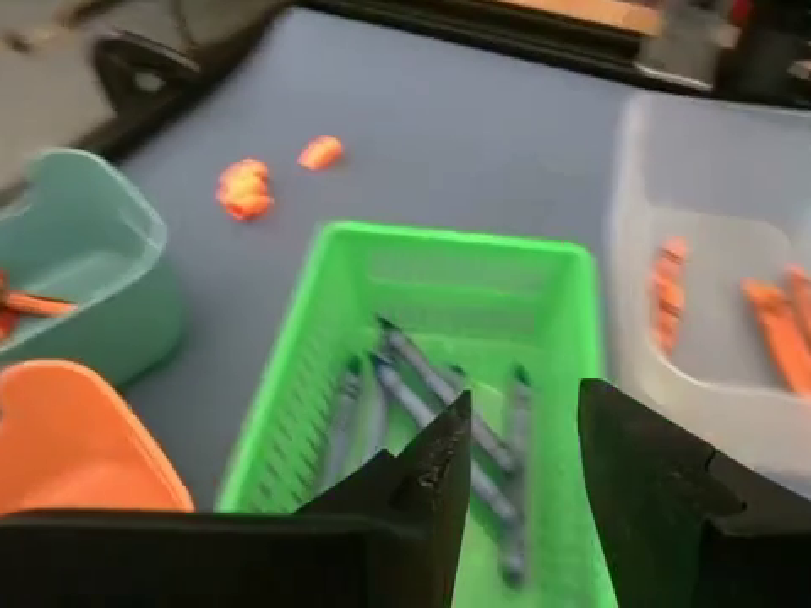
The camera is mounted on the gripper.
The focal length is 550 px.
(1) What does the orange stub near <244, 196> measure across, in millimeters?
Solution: Maybe 29 mm.
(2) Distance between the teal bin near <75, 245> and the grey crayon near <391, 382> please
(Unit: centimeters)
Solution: Estimated: 17.6 cm.
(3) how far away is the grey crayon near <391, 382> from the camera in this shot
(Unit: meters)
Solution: Depth: 0.231 m.
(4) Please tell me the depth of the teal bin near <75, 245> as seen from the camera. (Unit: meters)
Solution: 0.267 m or so.
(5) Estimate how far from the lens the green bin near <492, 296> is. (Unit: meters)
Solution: I'd estimate 0.247 m.
